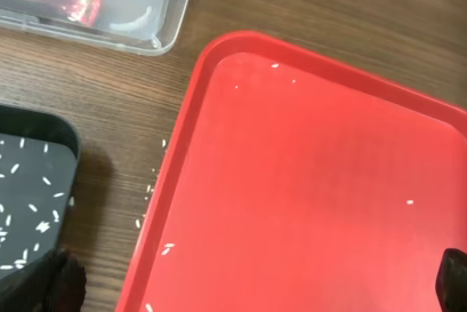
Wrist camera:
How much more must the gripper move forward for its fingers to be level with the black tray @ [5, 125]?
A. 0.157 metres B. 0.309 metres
A
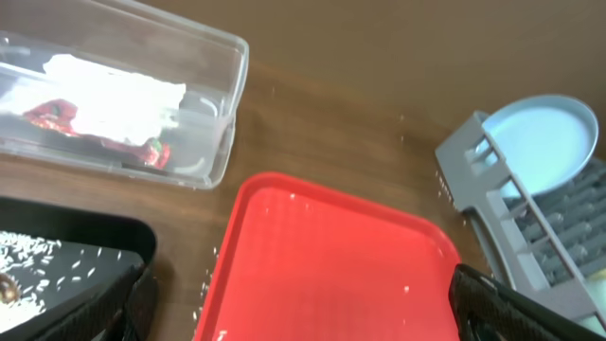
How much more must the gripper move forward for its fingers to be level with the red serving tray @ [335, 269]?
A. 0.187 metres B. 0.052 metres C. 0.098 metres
A
